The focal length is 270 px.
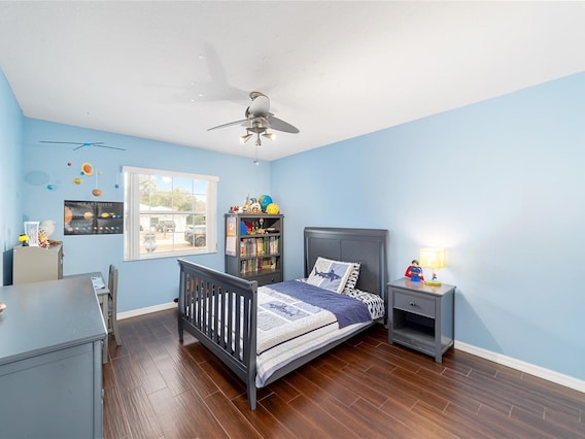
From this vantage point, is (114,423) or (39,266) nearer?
(114,423)

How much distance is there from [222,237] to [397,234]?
9.41ft

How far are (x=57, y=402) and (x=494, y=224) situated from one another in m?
3.35

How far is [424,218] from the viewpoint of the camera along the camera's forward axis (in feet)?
10.1

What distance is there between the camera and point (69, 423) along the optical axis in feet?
3.69

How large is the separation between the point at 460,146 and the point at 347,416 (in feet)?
9.01

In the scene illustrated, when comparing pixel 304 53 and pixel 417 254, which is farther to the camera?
pixel 417 254

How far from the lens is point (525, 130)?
2.38 meters

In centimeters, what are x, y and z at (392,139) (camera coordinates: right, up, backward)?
(129, 102, -337)

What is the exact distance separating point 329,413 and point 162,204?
3564 mm

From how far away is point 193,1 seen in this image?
1.44 m

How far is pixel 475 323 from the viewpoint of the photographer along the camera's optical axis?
2.69m

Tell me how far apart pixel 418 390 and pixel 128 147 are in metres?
4.39

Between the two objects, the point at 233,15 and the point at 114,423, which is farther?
the point at 114,423

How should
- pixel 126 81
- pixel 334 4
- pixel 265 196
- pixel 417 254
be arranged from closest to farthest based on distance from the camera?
1. pixel 334 4
2. pixel 126 81
3. pixel 417 254
4. pixel 265 196

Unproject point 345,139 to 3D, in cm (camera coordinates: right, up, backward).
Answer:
(79, 119, -394)

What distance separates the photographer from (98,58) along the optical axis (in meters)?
1.96

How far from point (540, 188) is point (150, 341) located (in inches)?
165

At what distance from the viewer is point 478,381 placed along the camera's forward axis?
2.25 meters

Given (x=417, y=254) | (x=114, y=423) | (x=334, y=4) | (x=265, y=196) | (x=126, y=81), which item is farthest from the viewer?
(x=265, y=196)

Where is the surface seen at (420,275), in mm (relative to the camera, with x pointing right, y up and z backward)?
(1469, -642, -3011)

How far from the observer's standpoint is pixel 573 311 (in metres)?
2.15

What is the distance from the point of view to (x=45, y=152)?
3.22m
